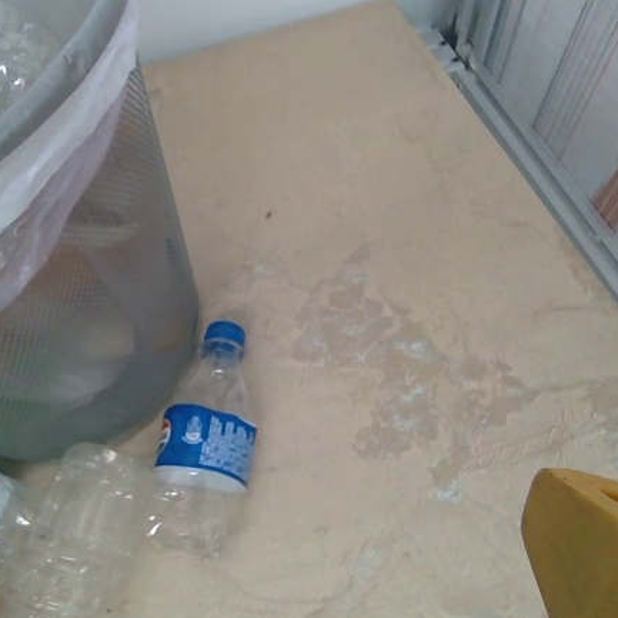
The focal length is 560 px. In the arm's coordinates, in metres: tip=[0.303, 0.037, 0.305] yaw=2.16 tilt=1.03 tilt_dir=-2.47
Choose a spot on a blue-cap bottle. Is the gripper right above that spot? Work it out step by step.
Blue-cap bottle: at (204, 444)
Spot straight below the gripper: (308, 602)
Offset right in the image ≈ -0.058 m
Offset up in the image ≈ 0.084 m
Image right, in the arm's axes = (cos(yaw), sin(yaw)) = (cos(2.16), sin(2.16)) = (-0.556, 0.831)
Image up, in the arm's axes = (-sin(yaw), cos(yaw)) = (-0.831, -0.556)
Move = offset right * image right + offset up * image up = -0.058 * (-0.556, 0.831) + 0.084 * (-0.831, -0.556) = (-0.038, -0.095) m
New position = tip + move = (0.303, 0.037) + (-0.038, -0.095) = (0.265, -0.058) m
Distance to move = sqrt((-0.038)^2 + (-0.095)^2) = 0.102 m
Lined up (within 0.02 m)? 0.102 >= 0.02, so no
